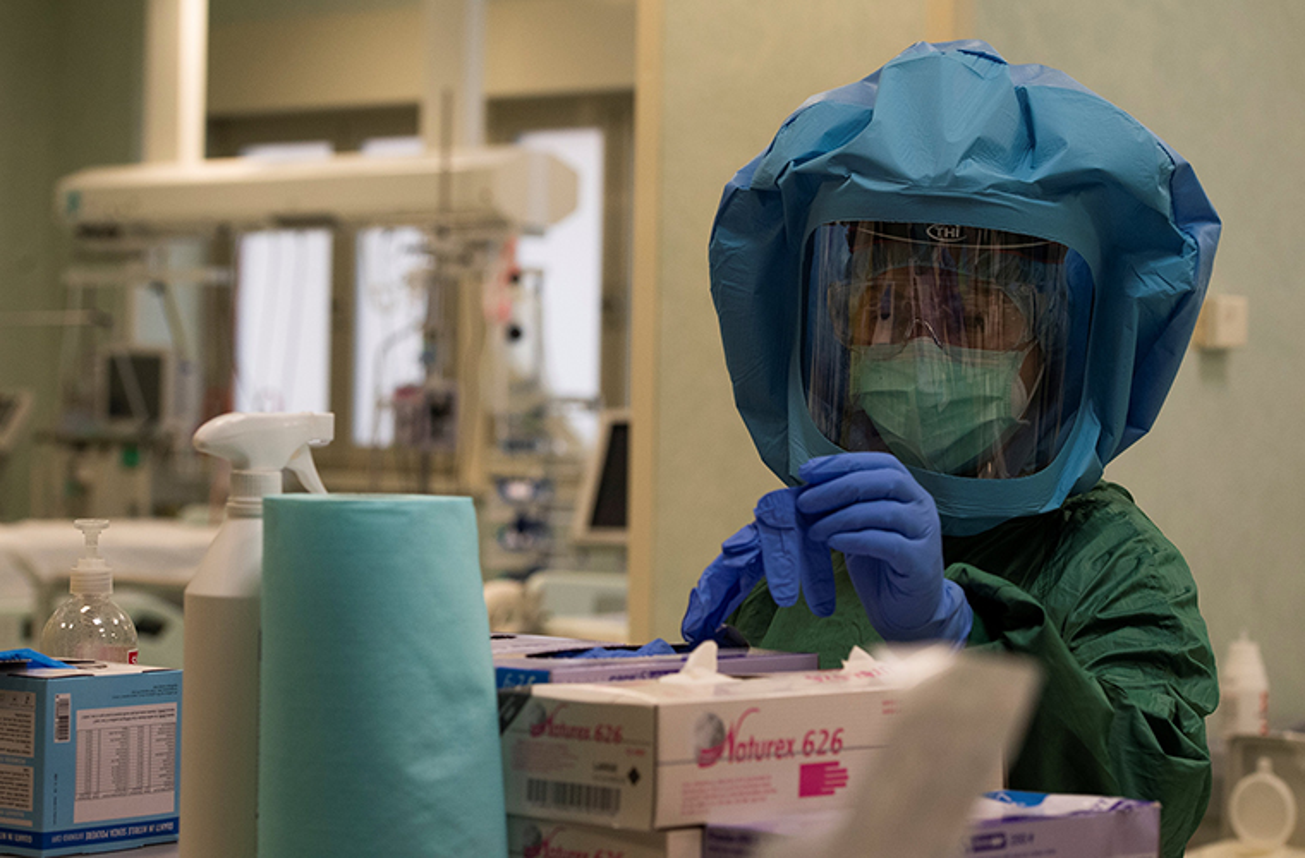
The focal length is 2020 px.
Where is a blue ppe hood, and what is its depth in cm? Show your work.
Position in the image: (988, 182)
Edge pixels: (713, 227), (1211, 261)
Span in pixels = sqrt((1211 - 713)^2 + (261 - 227)^2) = 499 px
Physical span ≈ 36.6 cm
Depth = focal length * physical span / span in pixels = 2020 * 36.6 / 499 = 148.2 cm
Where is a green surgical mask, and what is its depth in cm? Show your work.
Position in the image: (940, 400)
Edge pixels: (852, 386), (1024, 410)
Span in pixels = sqrt((1024 - 852)^2 + (410 - 386)^2) = 174 px
Physical span ≈ 12.7 cm
Depth = focal length * physical span / span in pixels = 2020 * 12.7 / 174 = 147.4 cm
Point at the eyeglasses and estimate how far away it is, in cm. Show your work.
Position in the image: (929, 309)
Edge pixels: (830, 304), (1027, 316)
Span in pixels = sqrt((1027 - 830)^2 + (316 - 304)^2) = 197 px
Physical span ≈ 14.6 cm
Depth = focal length * physical span / span in pixels = 2020 * 14.6 / 197 = 149.7 cm
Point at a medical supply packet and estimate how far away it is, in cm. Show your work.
Position in the image: (692, 745)
Edge pixels: (503, 762), (998, 783)
Span in pixels = sqrt((998 - 503)^2 + (783 - 762)^2) = 495 px
Physical span ≈ 25.8 cm
Depth = focal length * physical span / span in pixels = 2020 * 25.8 / 495 = 105.3 cm
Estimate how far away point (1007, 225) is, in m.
1.450
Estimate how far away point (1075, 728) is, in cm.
130.6
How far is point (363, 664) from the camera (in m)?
1.031
